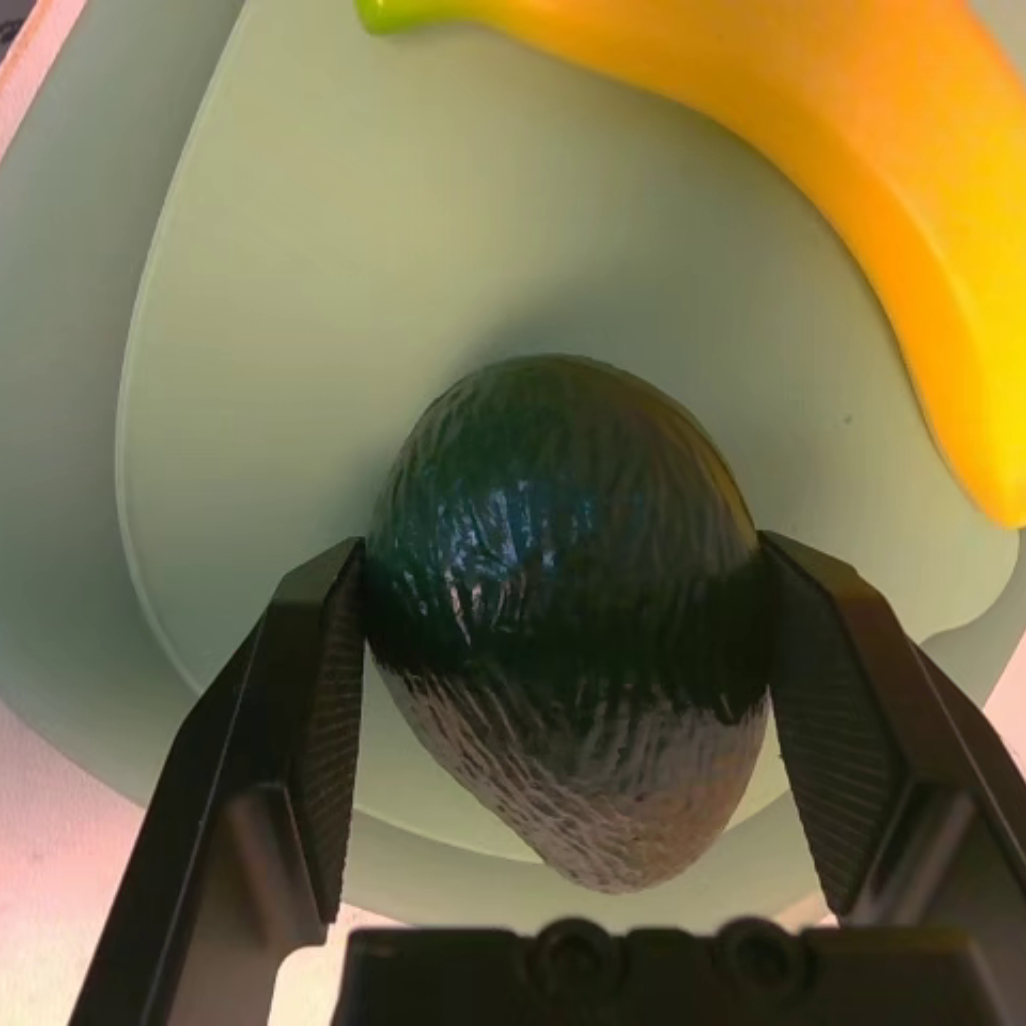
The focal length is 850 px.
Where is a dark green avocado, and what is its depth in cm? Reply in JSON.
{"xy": [565, 610], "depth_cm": 10.7}
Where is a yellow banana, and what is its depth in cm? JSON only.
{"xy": [883, 105], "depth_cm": 14.2}
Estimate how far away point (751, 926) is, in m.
0.061
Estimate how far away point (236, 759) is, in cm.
8.3
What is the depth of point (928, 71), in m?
0.141
